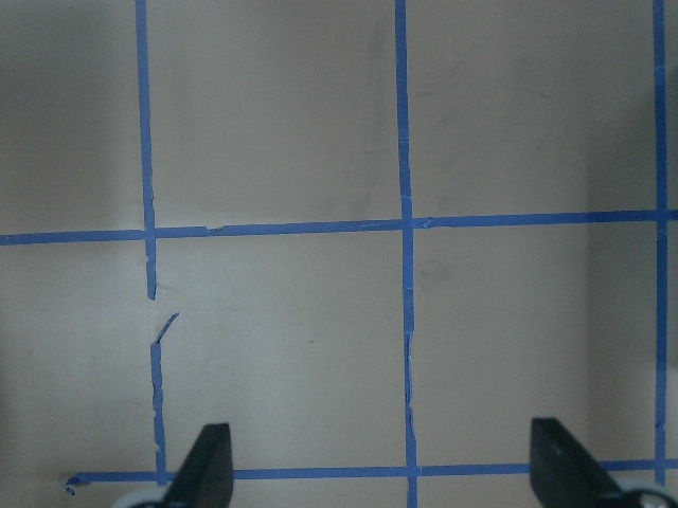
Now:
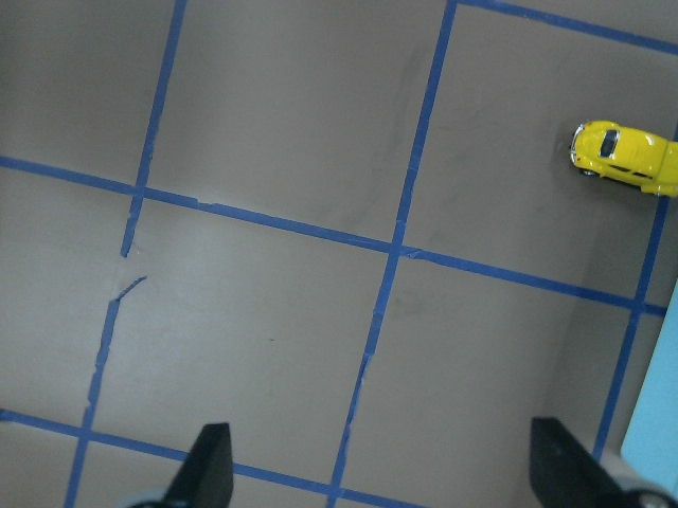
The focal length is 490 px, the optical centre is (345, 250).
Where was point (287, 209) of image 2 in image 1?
[294, 212]
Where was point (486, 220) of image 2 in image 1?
[489, 172]
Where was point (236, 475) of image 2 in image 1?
[311, 479]
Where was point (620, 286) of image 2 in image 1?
[638, 200]
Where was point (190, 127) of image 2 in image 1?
[181, 160]
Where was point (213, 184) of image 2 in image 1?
[217, 208]
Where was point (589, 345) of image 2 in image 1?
[623, 266]
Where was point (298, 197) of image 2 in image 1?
[301, 199]
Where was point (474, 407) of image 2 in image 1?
[525, 357]
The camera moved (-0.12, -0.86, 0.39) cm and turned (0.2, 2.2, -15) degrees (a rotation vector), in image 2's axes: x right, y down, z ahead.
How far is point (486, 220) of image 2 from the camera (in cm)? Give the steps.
Match in image 1: (489, 172)
Lens distortion: small
Without the rotation = (489, 172) rotated by (-0.2, -2.2, 15) degrees = (484, 212)
Disparity in y = 212 − 220 = -8 px, too small to triangulate
Depth by eye ≈ 46.1 cm
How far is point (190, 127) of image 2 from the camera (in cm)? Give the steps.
Match in image 1: (181, 160)
Lens distortion: small
Without the rotation = (181, 160) rotated by (-0.2, -2.2, 15) degrees = (189, 118)
Disparity in y = 118 − 127 = -9 px, too small to triangulate
Depth by eye ≈ 45.2 cm
